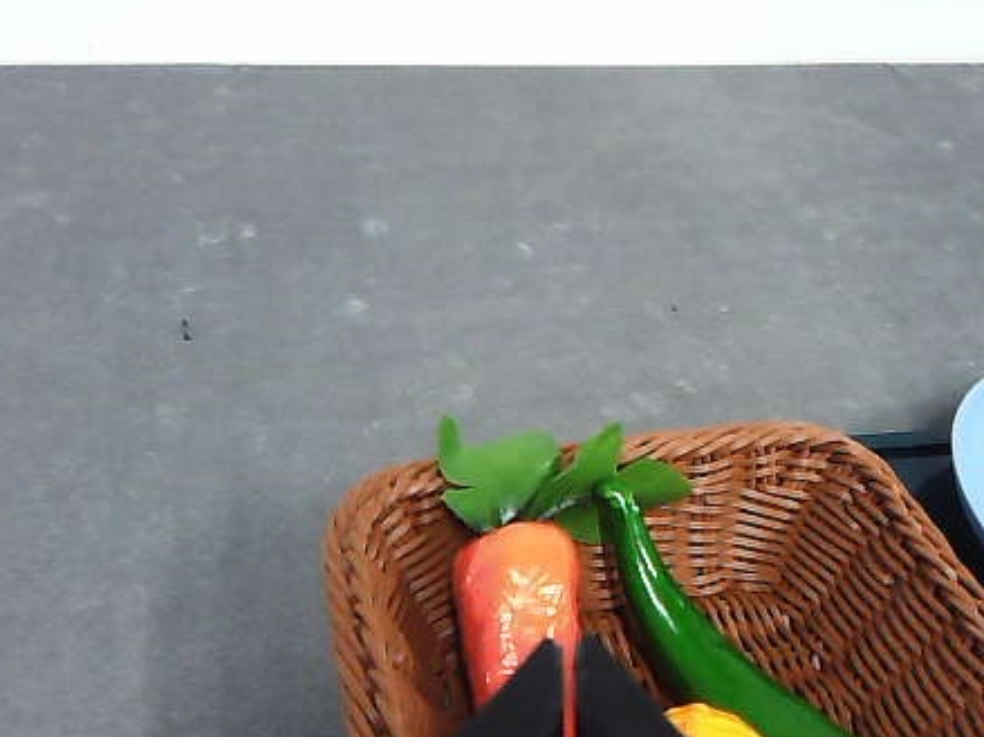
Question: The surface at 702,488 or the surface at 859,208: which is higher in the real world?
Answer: the surface at 702,488

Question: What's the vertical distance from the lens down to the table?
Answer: 30.5 cm

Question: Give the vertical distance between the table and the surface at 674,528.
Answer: 3.7 cm

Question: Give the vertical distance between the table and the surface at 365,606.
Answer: 6.9 cm

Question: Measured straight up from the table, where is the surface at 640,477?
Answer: 6.8 cm

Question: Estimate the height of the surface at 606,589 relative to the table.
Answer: 3.5 cm

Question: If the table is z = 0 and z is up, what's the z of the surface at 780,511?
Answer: 4.0 cm

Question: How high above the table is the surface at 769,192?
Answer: 0.0 cm

